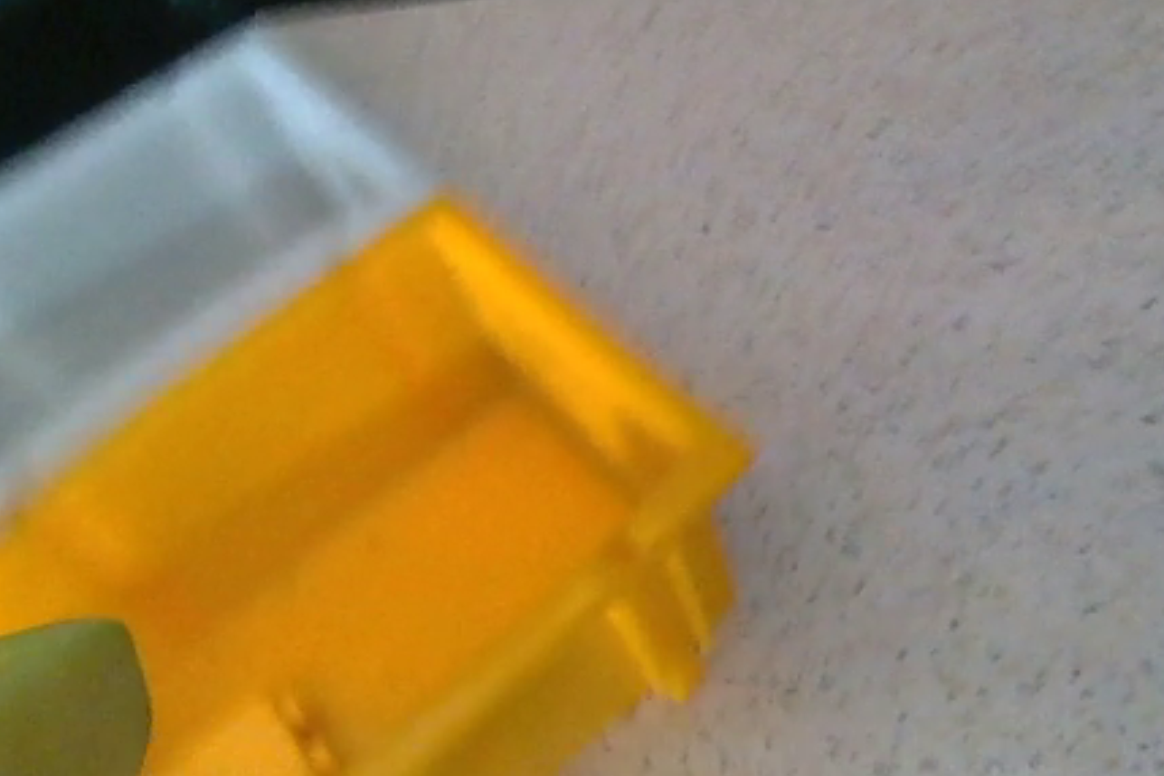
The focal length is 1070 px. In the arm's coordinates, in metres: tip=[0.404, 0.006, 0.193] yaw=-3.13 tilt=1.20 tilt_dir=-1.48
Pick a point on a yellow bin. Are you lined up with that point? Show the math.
Yellow bin: at (383, 508)
Going straight down, the gripper lands: below the image
Offset right in the image ≈ -0.116 m
Offset up in the image ≈ 0.122 m
Image right, in the arm's axes = (cos(yaw), sin(yaw)) = (cos(-3.13), sin(-3.13)) = (-1.000, -0.012)
Image up, in the arm's axes = (-sin(yaw), cos(yaw)) = (0.012, -1.000)
Move = offset right × image right + offset up × image up = -0.116 × (-1.000, -0.012) + 0.122 × (0.012, -1.000) = (0.117, -0.121) m
New position = tip + move = (0.404, 0.006) + (0.117, -0.121) = (0.521, -0.115) m
Distance to move = √(0.117² + (-0.121)²) = 0.168 m
Lined up (within 0.02 m)? 0.168 ≥ 0.02, so no
